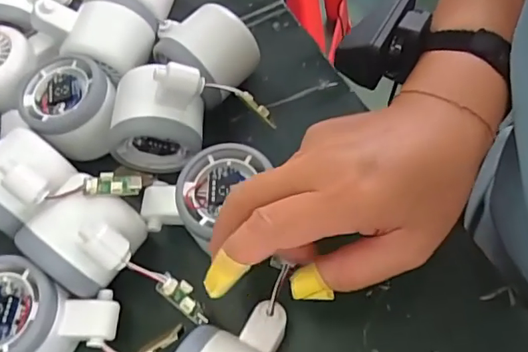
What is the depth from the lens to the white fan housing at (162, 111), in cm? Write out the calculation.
Edge pixels: (157, 63), (157, 174)
Real size across the view ≈ 7.1 cm
Apparent size = 174 − 63 = 111 px
Focal length ≈ 510 px
Distance from the camera = focal length × real size / apparent size = 510 × 7.1 / 111 = 32.6 cm
